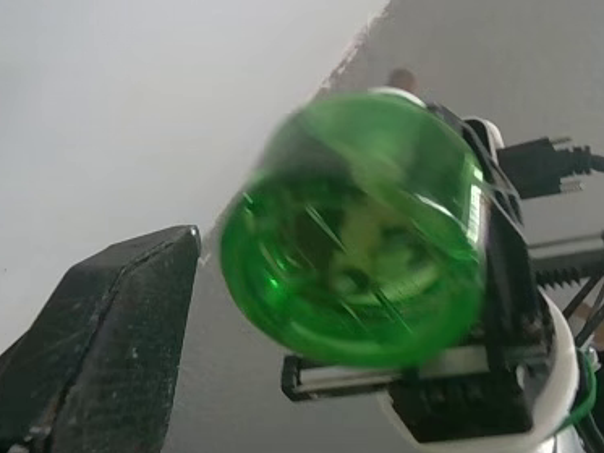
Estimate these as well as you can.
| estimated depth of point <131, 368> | 0.078 m |
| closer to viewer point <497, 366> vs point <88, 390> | point <88, 390> |
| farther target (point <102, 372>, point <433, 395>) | point <433, 395> |
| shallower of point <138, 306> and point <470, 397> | point <138, 306> |
